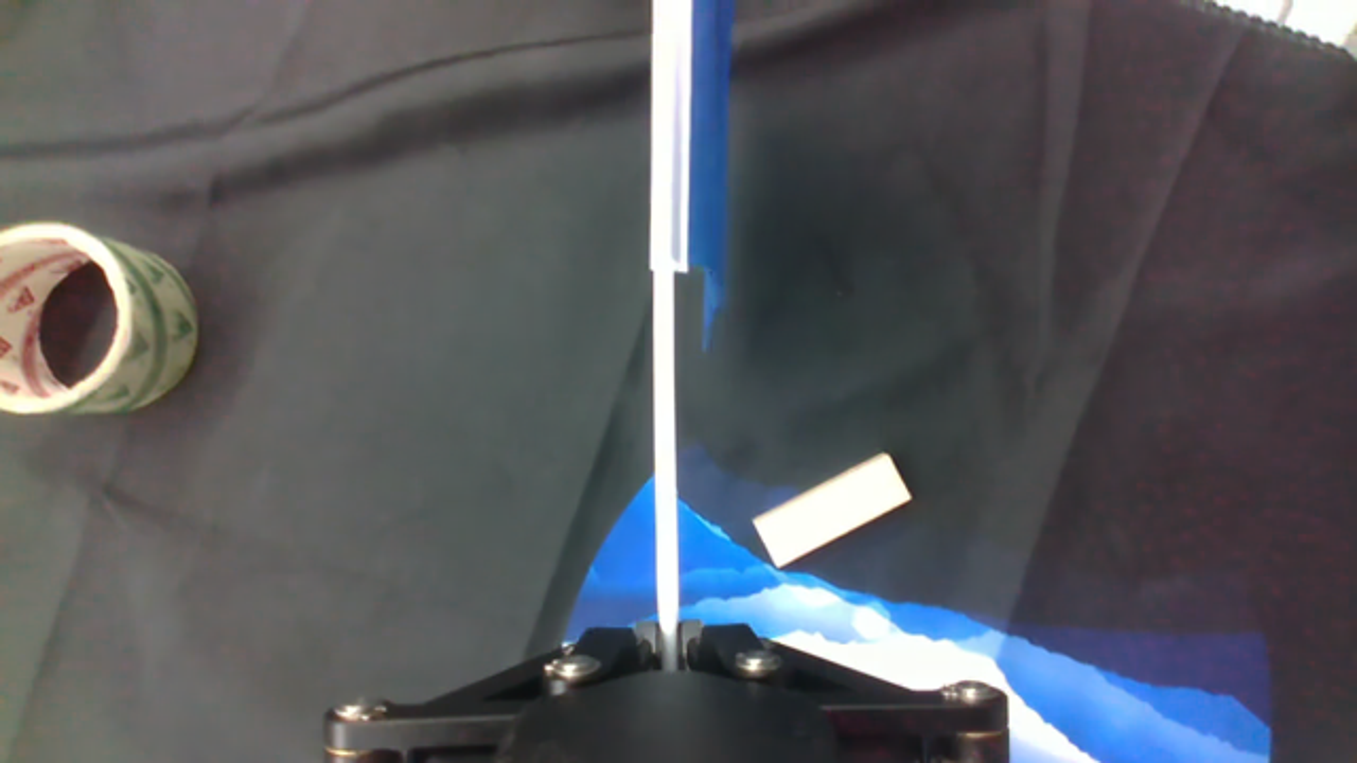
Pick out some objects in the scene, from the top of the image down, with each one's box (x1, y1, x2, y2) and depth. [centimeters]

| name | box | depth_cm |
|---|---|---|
| tape roll | [0, 223, 199, 413] | 44.0 |
| wooden block | [755, 454, 912, 568] | 47.0 |

